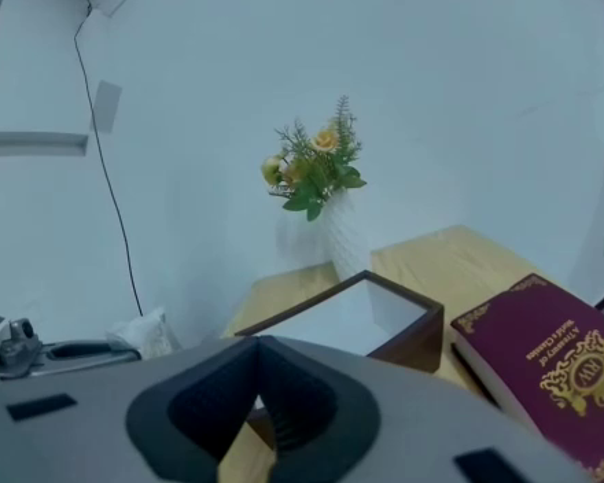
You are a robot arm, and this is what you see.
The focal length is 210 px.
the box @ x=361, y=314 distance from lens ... 28.6cm.
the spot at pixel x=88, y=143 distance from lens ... 45.7cm.
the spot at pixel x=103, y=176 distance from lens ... 53.3cm.
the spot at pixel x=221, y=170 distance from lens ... 53.4cm.
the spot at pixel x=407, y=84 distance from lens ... 42.5cm.
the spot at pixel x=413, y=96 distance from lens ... 43.2cm.
